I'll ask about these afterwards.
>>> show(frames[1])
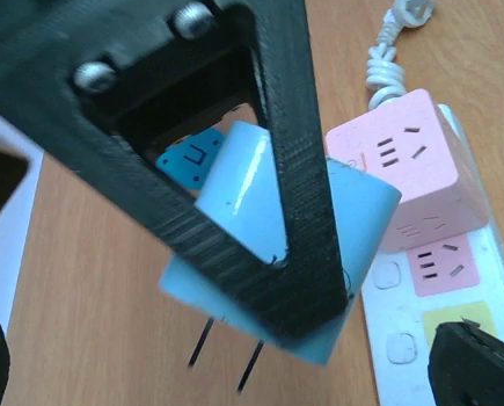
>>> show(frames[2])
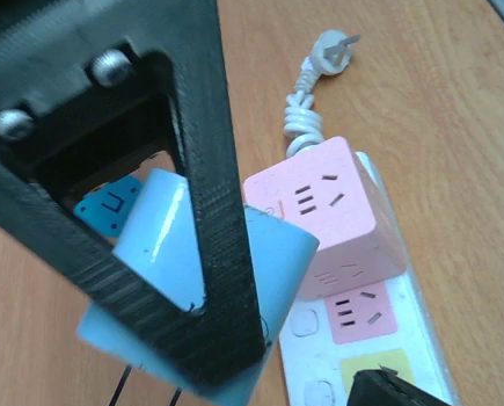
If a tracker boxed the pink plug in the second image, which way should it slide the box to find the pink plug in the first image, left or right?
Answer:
right
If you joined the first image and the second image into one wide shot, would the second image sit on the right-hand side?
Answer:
yes
